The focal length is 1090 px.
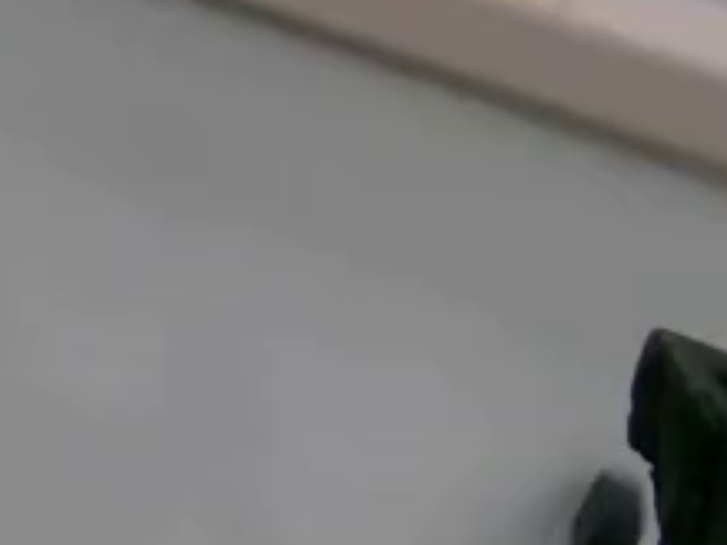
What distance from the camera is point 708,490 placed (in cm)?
11.7

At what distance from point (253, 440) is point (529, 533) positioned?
0.075 meters

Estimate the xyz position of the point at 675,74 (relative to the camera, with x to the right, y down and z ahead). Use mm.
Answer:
(61, -39, 239)

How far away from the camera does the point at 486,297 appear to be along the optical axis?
0.875ft

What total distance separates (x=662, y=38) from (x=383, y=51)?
5.6 centimetres

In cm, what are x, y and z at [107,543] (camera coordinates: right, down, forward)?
(-7.6, 8.1, 30.8)

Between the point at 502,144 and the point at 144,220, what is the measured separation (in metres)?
0.091

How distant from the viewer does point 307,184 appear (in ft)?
0.870

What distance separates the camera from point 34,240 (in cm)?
28.4

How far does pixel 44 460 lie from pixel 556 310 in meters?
0.150

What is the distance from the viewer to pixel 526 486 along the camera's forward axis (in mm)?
281

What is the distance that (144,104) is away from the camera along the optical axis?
266 mm

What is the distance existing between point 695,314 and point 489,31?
0.258 ft

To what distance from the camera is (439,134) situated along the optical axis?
25.4 centimetres

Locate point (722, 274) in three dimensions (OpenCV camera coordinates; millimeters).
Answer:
(75, 2, 254)

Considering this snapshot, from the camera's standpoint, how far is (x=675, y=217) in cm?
25.0

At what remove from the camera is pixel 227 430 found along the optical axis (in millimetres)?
290

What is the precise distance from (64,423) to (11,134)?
83mm
